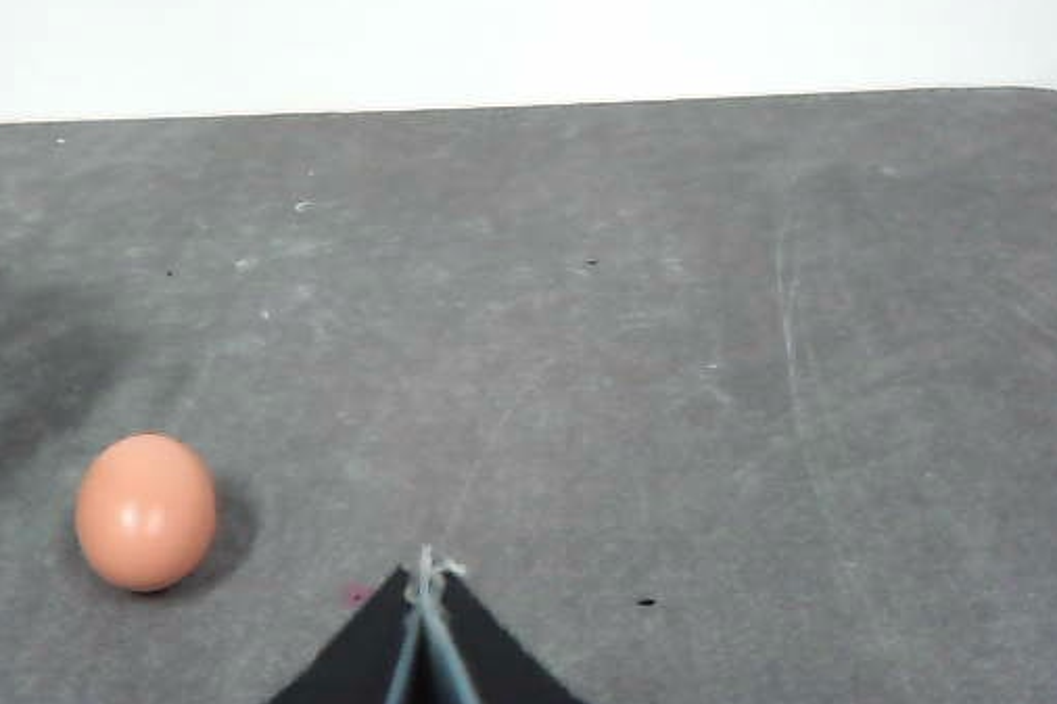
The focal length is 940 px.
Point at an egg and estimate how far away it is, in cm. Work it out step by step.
Pixel: (145, 519)
Edge pixels: (76, 511), (216, 511)
Apparent size = 216 − 76 = 140 px
Actual size ≈ 4.2 cm
Distance = focal length × actual size / apparent size = 940 × 4.2 / 140 = 28.2 cm
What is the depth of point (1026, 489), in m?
0.32
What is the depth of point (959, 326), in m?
0.41
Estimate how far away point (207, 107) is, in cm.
73.6
